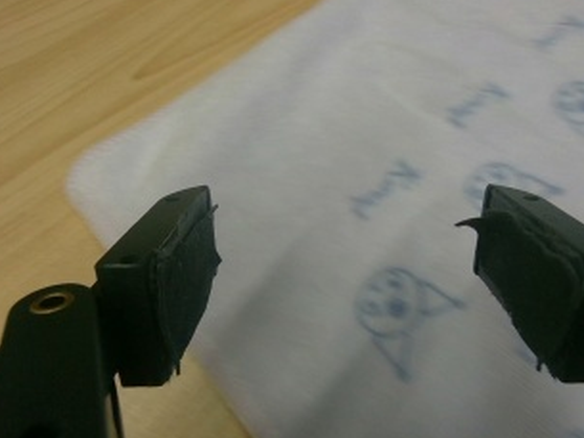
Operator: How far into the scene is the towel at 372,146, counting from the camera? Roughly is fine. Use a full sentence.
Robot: The distance between the camera and the towel at 372,146 comes out to 0.14 meters.
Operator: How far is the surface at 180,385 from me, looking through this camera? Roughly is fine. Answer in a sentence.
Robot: Along the camera's viewing axis, the surface at 180,385 is 0.11 meters out.
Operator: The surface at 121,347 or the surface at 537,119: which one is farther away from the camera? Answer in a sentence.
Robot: Of the surface at 121,347 and the surface at 537,119, the camera is farther from the surface at 537,119.
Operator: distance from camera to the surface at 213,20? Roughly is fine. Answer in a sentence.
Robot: The camera sees the surface at 213,20 at a depth of 0.18 meters.
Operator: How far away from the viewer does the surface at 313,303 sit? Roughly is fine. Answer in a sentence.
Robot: Relative to the camera, the surface at 313,303 sits at a depth of 0.12 meters.
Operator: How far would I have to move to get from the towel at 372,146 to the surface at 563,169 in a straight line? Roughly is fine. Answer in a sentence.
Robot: The surface at 563,169 lies at a distance from the towel at 372,146 of about 0.07 meters.
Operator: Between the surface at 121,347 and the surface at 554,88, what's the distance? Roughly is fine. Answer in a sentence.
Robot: Going straight from the surface at 121,347 to the surface at 554,88 covers 0.17 meters.
